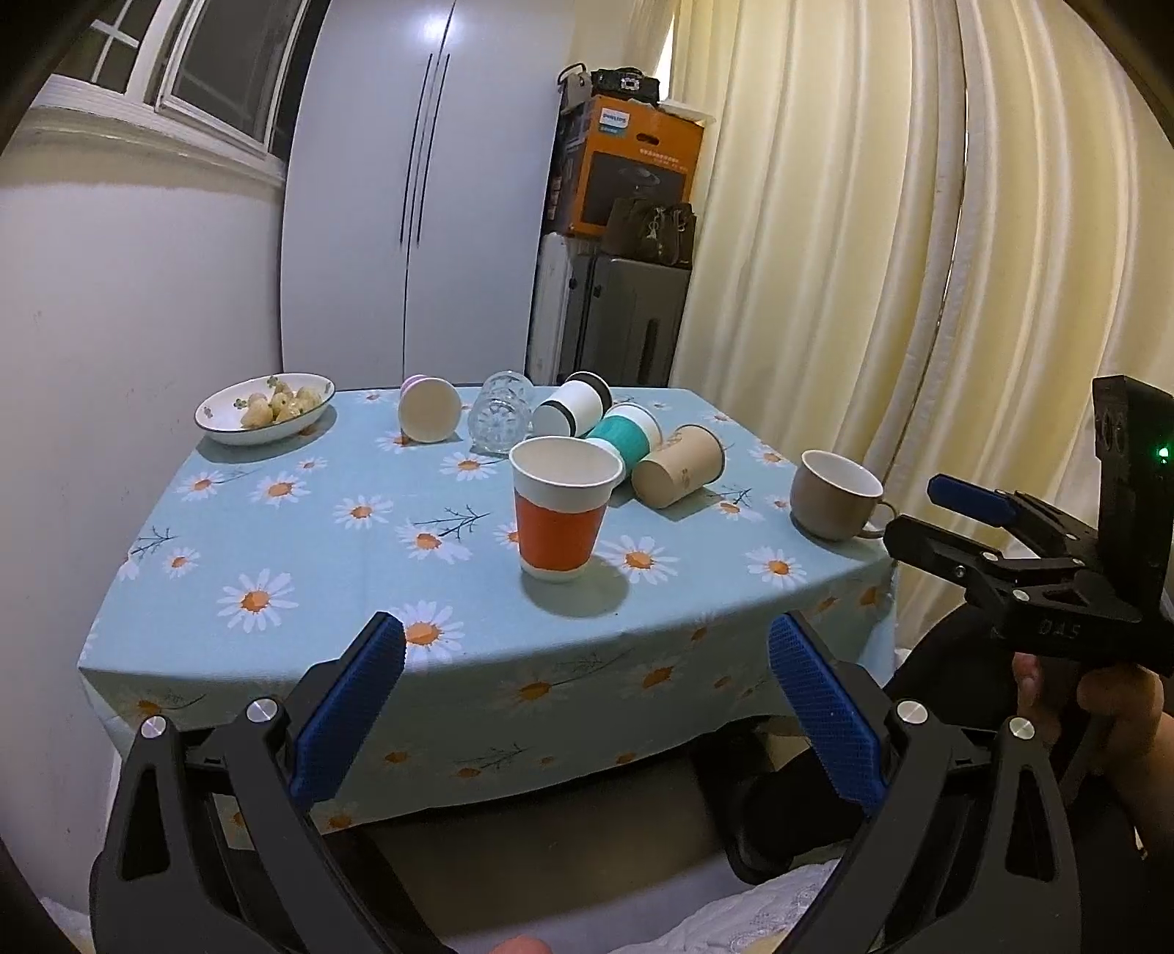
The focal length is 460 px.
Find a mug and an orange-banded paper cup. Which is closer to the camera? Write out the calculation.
Mug: pixel (833, 492), depth ~ 40.2 cm
Orange-banded paper cup: pixel (564, 505), depth ~ 29.2 cm
Compare the depths: 29.2 < 40.2
Closer: orange-banded paper cup
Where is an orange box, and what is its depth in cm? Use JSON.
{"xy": [621, 147], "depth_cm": 120.6}
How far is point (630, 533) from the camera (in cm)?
40.7
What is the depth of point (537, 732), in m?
0.327
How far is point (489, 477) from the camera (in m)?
0.455
